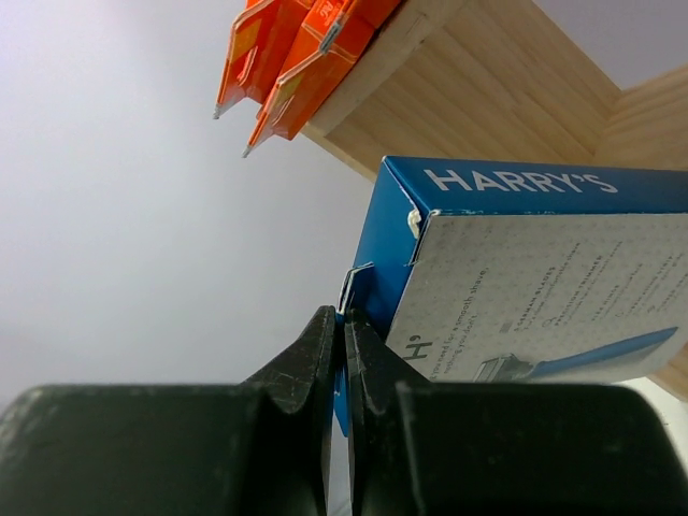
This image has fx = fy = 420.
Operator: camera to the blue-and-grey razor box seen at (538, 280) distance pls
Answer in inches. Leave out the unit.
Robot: 5.3
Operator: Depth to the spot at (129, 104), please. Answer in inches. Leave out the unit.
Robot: 17.3
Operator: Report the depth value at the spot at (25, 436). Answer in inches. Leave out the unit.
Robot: 1.2
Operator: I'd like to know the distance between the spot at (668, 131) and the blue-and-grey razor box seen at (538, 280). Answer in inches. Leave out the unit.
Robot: 9.8
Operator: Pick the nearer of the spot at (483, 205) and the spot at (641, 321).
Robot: spot at (483, 205)
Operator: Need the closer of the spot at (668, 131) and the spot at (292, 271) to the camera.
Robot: spot at (668, 131)
